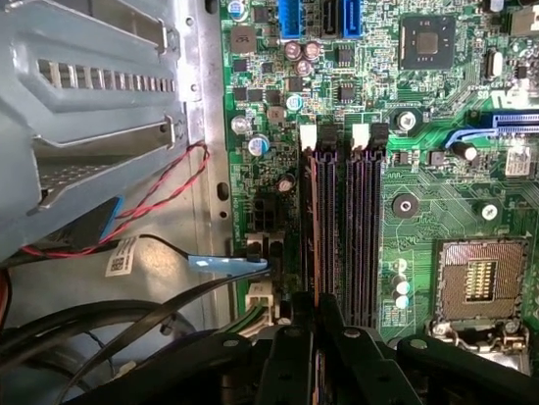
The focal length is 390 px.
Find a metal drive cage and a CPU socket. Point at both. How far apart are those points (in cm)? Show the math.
Metal drive cage: pixel (79, 93), depth ≈ 8.5 cm
CPU socket: pixel (477, 278), depth ≈ 18.6 cm
Difference in the image plane ≈ 15.3 cm
Depth difference = 18.6 - 8.5 = 10.1 cm
Total distance = √(difference in the image plane² + depth difference²) = √(15.3² + 10.1²) = 18.3 cm
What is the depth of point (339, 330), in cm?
11.8
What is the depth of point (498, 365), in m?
0.094
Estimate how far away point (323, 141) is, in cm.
15.6
